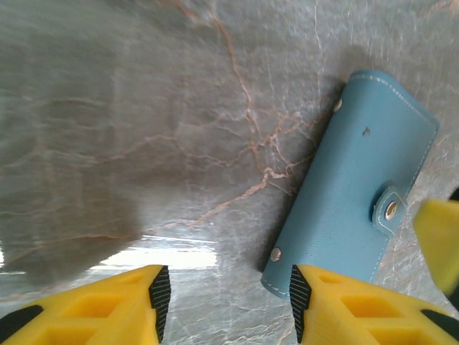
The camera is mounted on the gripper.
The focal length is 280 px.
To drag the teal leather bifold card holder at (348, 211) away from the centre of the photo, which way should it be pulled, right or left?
right
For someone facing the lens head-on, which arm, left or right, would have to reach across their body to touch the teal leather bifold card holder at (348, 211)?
right
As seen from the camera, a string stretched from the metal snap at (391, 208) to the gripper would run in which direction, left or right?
left
